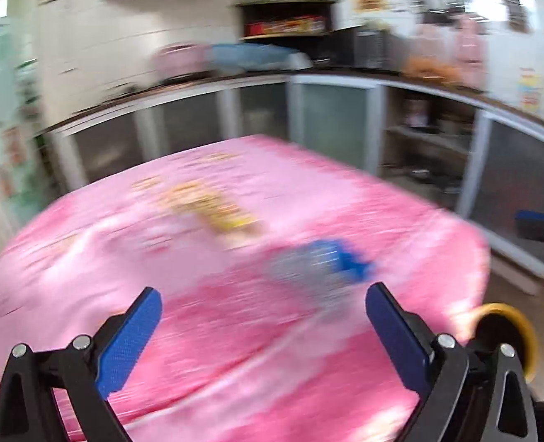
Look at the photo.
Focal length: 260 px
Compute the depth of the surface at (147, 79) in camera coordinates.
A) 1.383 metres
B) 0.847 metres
A
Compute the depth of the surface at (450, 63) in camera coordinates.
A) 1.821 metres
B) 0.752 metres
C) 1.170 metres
B
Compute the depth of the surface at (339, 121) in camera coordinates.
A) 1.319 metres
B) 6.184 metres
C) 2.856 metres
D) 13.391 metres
A
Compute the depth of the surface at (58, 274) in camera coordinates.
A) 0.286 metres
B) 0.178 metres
A
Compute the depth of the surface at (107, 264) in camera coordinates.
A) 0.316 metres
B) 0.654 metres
A
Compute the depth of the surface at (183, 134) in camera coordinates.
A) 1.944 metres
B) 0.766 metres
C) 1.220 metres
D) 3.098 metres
C
